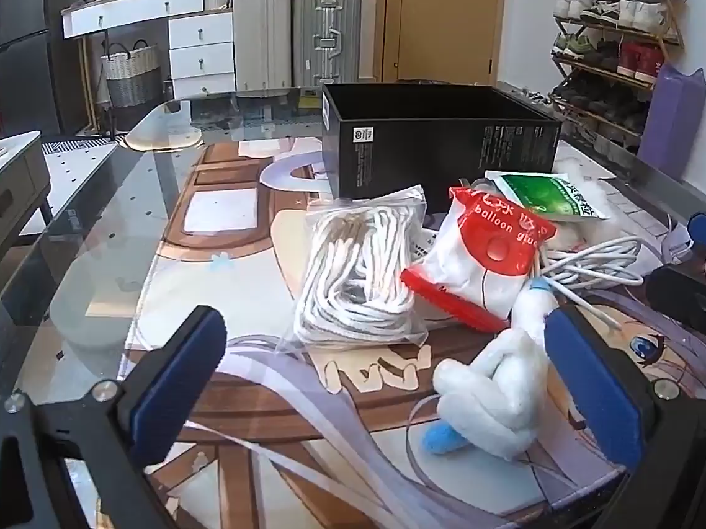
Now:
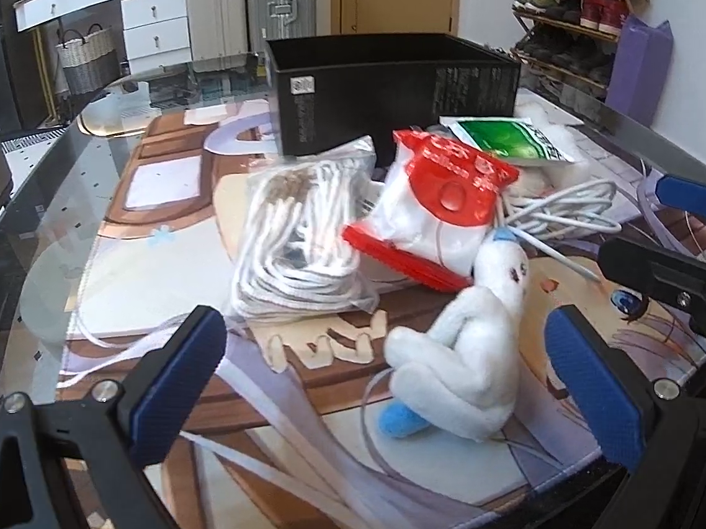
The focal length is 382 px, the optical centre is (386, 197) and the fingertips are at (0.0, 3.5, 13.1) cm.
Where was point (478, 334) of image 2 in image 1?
[514, 368]
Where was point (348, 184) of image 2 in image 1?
[404, 230]
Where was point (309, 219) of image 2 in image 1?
[368, 260]
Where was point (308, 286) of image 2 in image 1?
[367, 320]
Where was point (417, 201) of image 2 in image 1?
[467, 252]
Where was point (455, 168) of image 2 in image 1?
[502, 224]
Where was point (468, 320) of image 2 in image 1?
[506, 356]
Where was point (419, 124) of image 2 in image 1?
[467, 177]
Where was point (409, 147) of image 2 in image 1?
[462, 202]
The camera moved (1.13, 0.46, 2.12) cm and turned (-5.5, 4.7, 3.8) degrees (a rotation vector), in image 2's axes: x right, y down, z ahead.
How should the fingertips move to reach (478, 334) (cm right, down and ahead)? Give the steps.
In image 1: (514, 368)
Lens distortion: too large to triangulate
Depth ≈ 11.3 cm
Right of the camera ≈ 2.9 cm
Down from the camera ≈ 4.4 cm
Offset = (right, down, depth) − fingertips = (2.9, 4.4, 11.3) − (0.0, 3.5, 13.1) = (2.9, 0.9, -1.8) cm
Between the fingers? maybe
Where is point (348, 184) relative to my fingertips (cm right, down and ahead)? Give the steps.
In image 1: (404, 230)
Lens distortion: small
Corrected for the turn = (404, 230) rotated by (5.5, -4.7, -3.8) degrees = (374, 193)
Shift in x = 374 − 348 = 26 px
Pixels from centre = 374 − 386 = -12 px
Depth = (focal length × move right − pixels from centre × move ahead) / shift = (382 × 1.13 − (-12) × 2.12) / 26 = (431.66 − (-25.44)) / 26 = 457.1 / 26 = 17.6 cm
Right of the camera = (x − centre x) × depth / focal length = (348 − 386) × 17.6 / 382 = -1.8 cm
Down from the camera = (y − centre y) × depth / focal length = (184 − 197) × 17.6 / 382 = -0.6 cm
Offset = (right, down, depth) − fingertips = (-1.8, -0.6, 17.6) − (0.0, 3.5, 13.1) = (-1.8, -4.1, 4.5) cm
Between the fingers? no
